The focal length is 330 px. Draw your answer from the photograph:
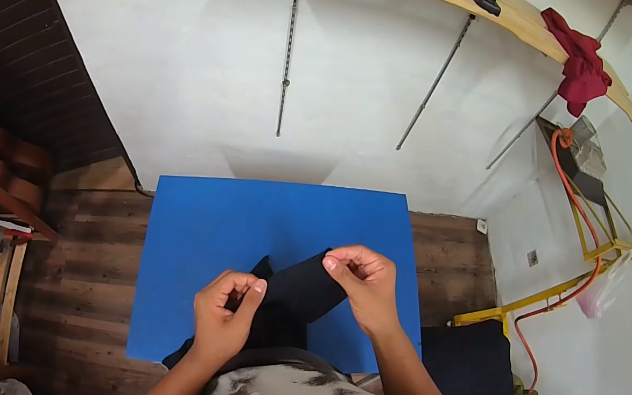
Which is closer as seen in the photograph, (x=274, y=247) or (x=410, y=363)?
(x=410, y=363)

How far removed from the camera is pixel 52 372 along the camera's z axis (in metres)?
1.060

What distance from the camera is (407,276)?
0.820m

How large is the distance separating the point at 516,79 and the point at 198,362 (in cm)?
126.3

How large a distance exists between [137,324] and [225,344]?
1.295ft

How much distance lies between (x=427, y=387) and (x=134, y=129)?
4.430ft

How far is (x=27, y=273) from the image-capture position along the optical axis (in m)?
1.292

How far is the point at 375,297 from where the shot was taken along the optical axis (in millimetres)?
417

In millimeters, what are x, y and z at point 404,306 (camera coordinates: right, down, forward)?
(232, 266, 787)

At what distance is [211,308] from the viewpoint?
38.1cm

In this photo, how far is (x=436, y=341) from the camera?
127.1 centimetres

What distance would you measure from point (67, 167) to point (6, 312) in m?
0.953

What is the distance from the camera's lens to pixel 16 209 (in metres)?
1.055

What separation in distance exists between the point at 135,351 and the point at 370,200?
72.3cm

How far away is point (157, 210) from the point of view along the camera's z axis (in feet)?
2.440

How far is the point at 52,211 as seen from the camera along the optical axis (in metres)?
1.459

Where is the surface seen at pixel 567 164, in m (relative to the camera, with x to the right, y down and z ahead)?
(0.944, -0.164, 0.963)

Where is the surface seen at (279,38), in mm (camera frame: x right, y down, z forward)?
(-87, -473, 898)

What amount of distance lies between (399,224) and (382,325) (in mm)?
503
